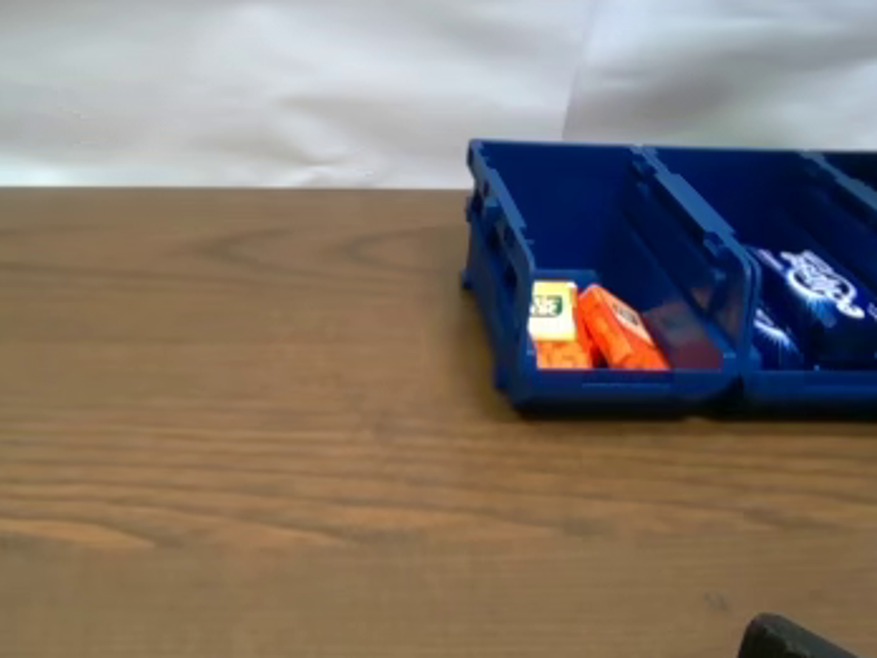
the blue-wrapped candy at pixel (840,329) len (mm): 85
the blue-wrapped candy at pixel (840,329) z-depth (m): 0.379
